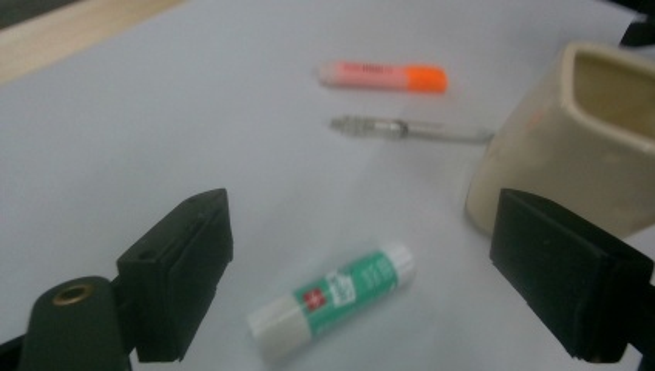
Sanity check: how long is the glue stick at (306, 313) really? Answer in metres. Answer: 0.10 m.
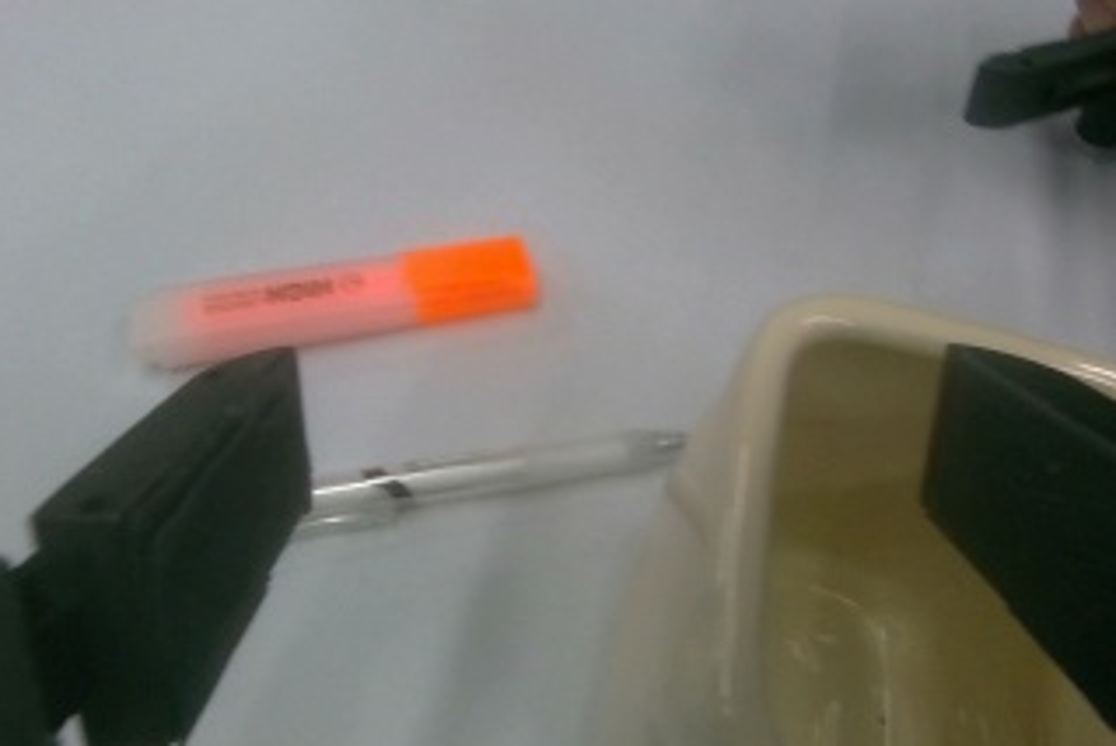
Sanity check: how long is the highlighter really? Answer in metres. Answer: 0.12 m.
